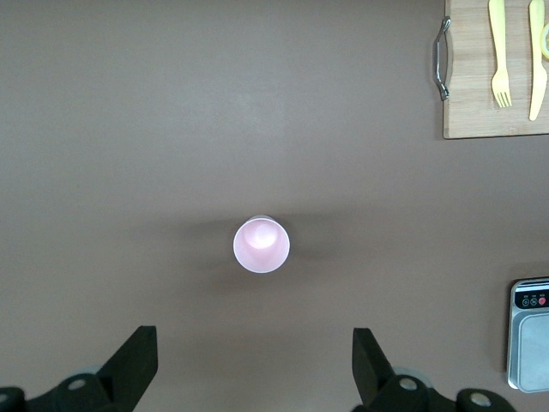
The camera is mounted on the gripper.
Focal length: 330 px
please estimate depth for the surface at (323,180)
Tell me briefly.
Maybe 52.5 cm.
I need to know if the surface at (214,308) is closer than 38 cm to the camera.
Nope.
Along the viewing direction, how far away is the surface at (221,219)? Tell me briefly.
Maybe 52.4 cm.
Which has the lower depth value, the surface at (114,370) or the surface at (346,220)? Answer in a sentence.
That's the surface at (114,370).
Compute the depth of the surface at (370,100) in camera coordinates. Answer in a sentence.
The camera is 51.0 cm from the surface at (370,100).
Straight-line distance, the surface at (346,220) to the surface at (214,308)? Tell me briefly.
Around 26.0 cm, point to point.
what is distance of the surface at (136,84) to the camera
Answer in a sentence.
The camera is 48.3 cm from the surface at (136,84).
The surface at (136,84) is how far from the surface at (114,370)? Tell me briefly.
46.3 cm
